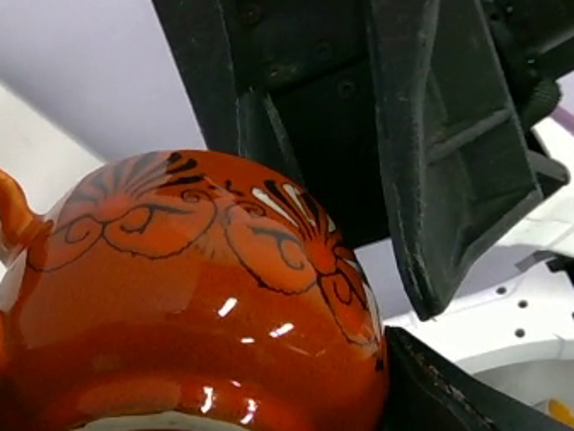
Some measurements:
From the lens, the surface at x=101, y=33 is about 0.687 m away.
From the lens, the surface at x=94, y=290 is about 0.104 m away.
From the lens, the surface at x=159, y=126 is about 0.745 m away.
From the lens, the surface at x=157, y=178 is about 0.122 m away.
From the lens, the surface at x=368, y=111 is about 0.190 m away.
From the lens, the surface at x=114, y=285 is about 0.104 m away.
